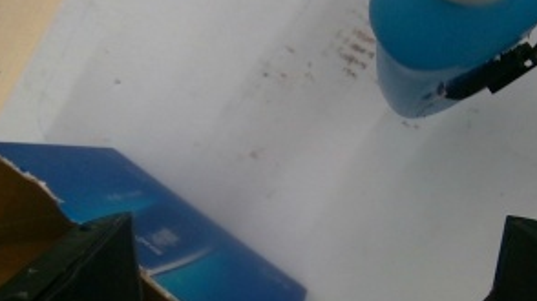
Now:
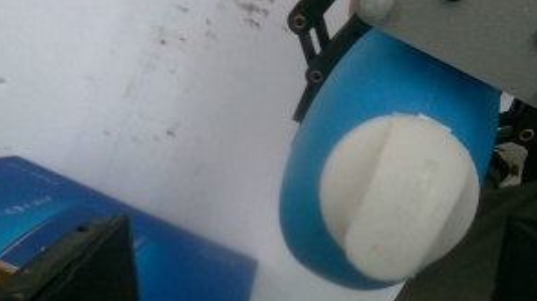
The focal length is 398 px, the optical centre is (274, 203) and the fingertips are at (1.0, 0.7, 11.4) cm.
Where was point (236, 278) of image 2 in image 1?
out of view
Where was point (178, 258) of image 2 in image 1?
[241, 270]
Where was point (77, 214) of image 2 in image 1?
[158, 211]
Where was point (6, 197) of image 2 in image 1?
[107, 185]
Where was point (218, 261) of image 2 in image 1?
[273, 281]
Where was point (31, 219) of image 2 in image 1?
[127, 208]
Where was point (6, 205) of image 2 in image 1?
[108, 191]
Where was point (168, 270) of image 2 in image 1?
[233, 281]
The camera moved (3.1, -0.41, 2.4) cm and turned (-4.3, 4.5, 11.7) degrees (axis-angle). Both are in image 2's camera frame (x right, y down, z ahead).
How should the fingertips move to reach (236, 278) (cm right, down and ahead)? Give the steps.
In image 1: out of view, so can't triangulate
Depth: about 32.5 cm
Right of the camera = (x - centre x) * depth / focal length = (236 - 274) * 32.5 / 398 = -3.1 cm
Down from the camera = (y - centre y) * depth / focal length = (278 - 203) * 32.5 / 398 = 6.1 cm
From the fingertips = (right, down, depth) - fingertips = (-3.1, 6.1, 32.5) - (1.0, 0.7, 11.4) = (-4.1, 5.4, 21.1) cm
Between the fingers? no
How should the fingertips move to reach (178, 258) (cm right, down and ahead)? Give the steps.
In image 1: (241, 270)
Lens distortion: small
Corrected for the turn = (241, 270) rotated by (4.3, -4.5, -11.7) degrees = (221, 249)
Shift in x = 221 - 178 = 43 px
Pixels from centre = 221 - 274 = -53 px
Depth = (focal length * move right - pixels from centre * move ahead) / shift = (398 * 3.1 - (-53) * 2.4) / 43 = (1233.8 - (-127.2)) / 43 = 1361 / 43 = 31.7 cm
Right of the camera = (x - centre x) * depth / focal length = (178 - 274) * 31.7 / 398 = -7.6 cm
Down from the camera = (y - centre y) * depth / focal length = (258 - 203) * 31.7 / 398 = 4.4 cm
From the fingertips = (right, down, depth) - fingertips = (-7.6, 4.4, 31.7) - (1.0, 0.7, 11.4) = (-8.6, 3.7, 20.3) cm
Between the fingers? no
